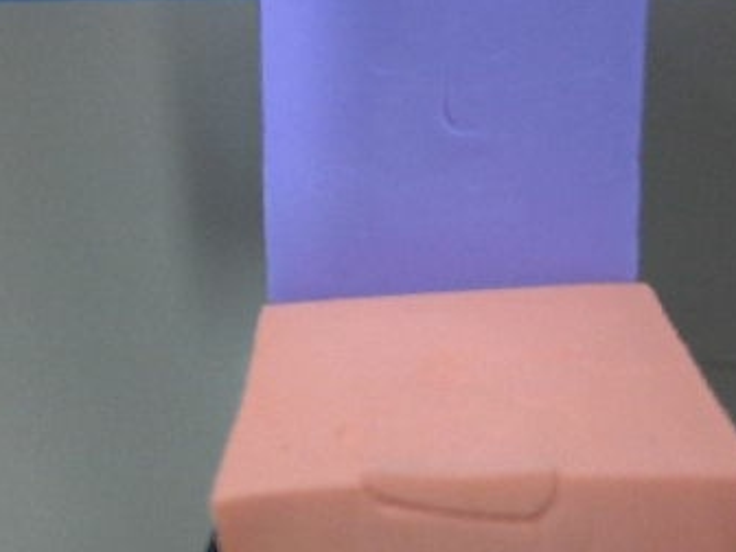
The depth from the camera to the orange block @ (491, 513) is 12 centimetres.
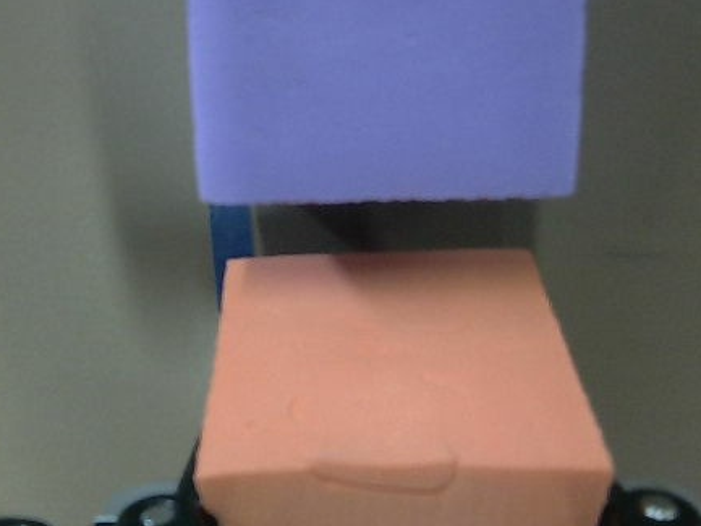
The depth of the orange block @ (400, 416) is 12 centimetres.
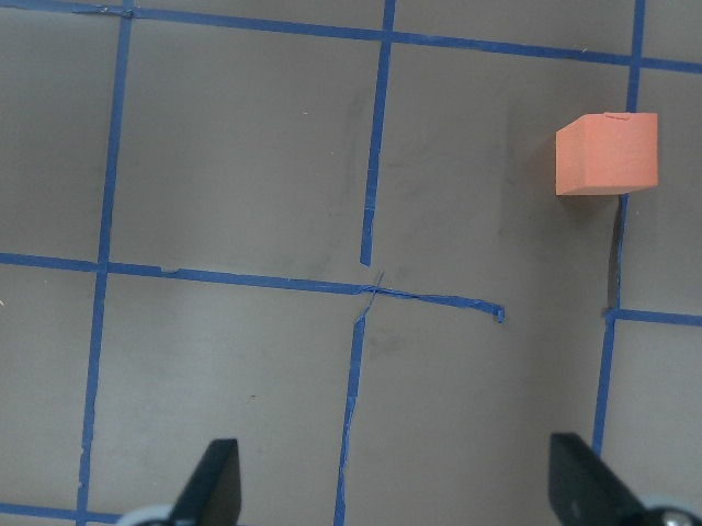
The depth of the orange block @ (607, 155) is 42 centimetres.
